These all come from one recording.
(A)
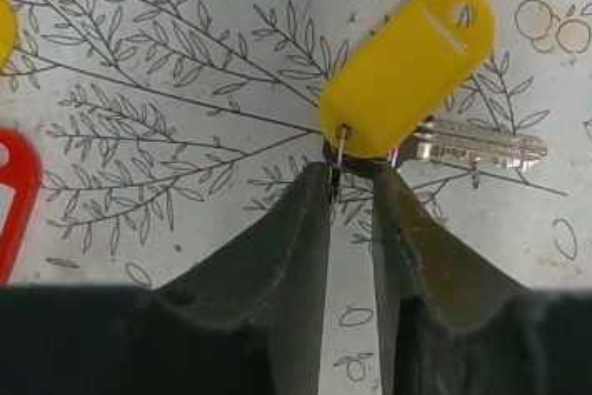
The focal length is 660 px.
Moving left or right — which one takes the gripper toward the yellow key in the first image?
right

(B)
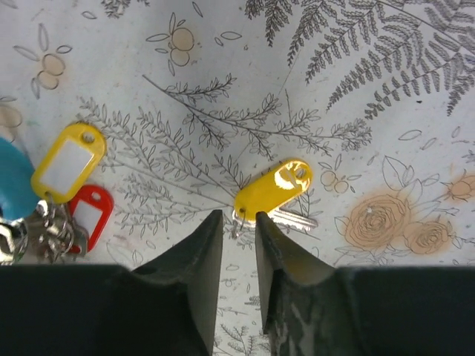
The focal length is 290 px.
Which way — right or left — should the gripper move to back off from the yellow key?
right

